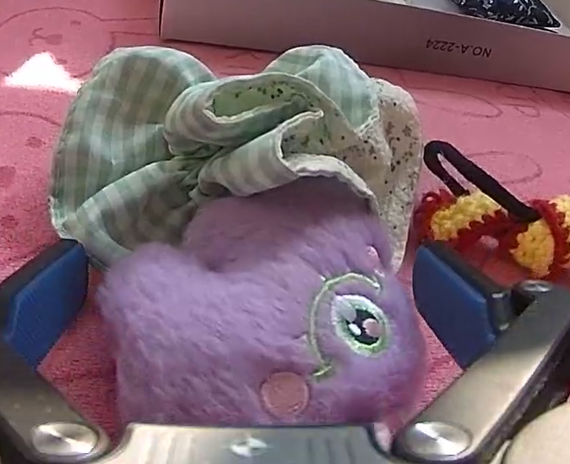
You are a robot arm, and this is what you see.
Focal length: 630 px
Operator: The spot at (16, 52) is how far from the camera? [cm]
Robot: 25.5 centimetres
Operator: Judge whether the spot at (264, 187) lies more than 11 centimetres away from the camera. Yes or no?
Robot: yes
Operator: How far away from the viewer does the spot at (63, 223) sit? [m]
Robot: 0.152 metres
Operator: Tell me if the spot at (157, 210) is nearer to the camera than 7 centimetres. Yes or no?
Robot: no
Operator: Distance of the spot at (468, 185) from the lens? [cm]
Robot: 21.6 centimetres
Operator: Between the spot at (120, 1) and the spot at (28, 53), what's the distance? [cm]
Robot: 8.2 centimetres
